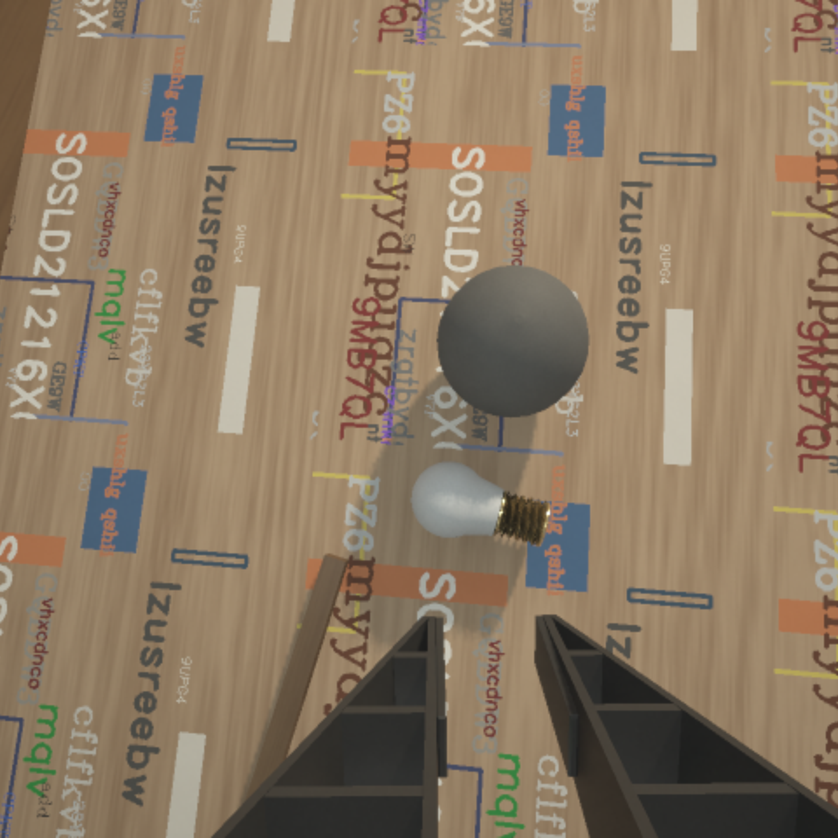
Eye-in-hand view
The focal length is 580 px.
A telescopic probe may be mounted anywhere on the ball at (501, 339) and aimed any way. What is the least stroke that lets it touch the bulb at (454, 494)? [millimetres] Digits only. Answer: 20
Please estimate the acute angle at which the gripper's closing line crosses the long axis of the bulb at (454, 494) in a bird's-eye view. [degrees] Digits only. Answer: 16
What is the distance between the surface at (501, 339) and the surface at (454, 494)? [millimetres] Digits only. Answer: 55
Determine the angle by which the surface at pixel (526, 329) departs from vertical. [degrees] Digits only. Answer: 81
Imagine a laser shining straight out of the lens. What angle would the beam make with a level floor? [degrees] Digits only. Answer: 81
